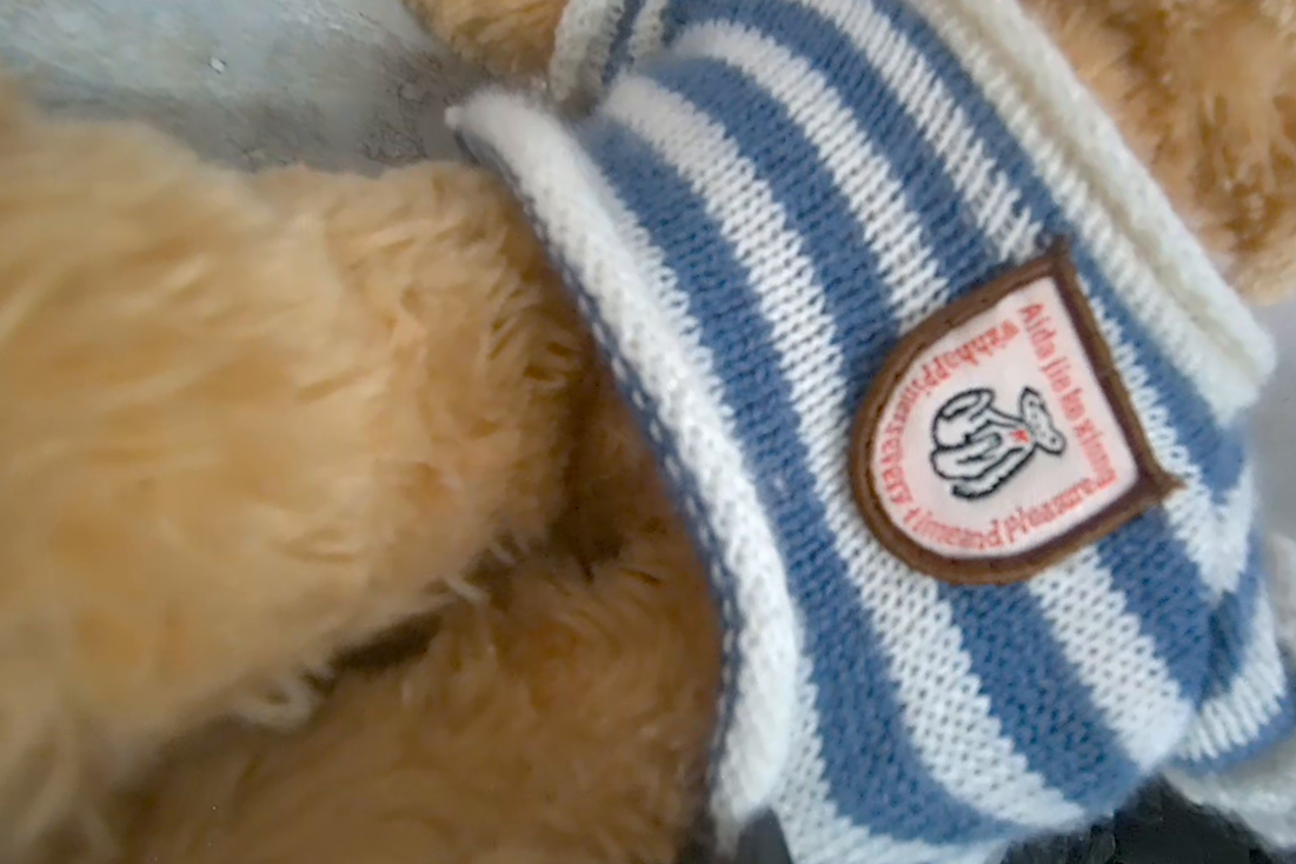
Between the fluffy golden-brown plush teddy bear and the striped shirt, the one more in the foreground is the fluffy golden-brown plush teddy bear.
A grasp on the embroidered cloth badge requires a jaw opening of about 3.4 centimetres.
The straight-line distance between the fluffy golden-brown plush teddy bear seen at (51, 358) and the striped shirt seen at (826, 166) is 7.5 centimetres.
